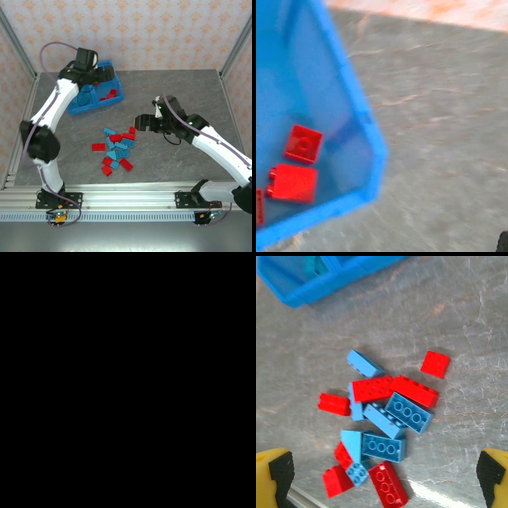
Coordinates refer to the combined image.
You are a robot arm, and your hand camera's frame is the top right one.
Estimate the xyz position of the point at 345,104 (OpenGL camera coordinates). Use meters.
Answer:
(-0.031, 0.018, -0.275)

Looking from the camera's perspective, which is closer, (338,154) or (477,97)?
(338,154)

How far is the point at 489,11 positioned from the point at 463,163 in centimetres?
23.1

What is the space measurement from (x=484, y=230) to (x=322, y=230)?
0.670ft

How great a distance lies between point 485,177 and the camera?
1.434ft

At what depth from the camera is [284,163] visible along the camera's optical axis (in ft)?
1.087

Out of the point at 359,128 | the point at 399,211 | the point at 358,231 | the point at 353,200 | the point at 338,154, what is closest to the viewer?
the point at 359,128

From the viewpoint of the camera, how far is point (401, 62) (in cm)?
43.9

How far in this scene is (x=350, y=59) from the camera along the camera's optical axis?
16.01 inches

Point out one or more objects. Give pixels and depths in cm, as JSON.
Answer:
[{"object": "bin", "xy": [373, 158], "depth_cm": 26.1}]

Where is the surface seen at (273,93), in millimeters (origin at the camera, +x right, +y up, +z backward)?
(-120, 35, -348)

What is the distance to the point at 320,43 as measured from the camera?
0.286m

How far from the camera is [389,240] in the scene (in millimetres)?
358

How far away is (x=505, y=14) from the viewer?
0.500 m

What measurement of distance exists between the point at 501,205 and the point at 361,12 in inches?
12.39

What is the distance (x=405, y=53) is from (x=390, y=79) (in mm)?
48

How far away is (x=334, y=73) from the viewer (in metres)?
0.279

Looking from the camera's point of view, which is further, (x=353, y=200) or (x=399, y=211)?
(x=399, y=211)
